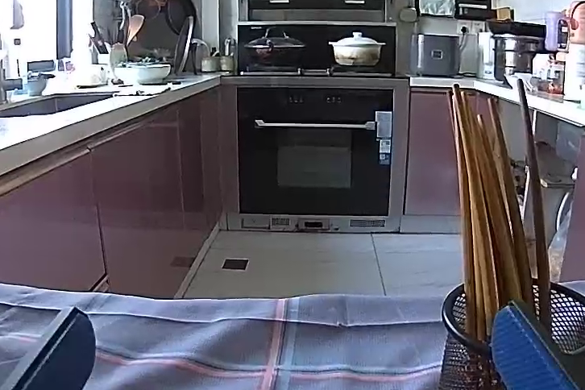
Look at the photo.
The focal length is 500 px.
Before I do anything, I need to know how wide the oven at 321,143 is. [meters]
~0.822 m
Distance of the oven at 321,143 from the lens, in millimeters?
~2423 mm
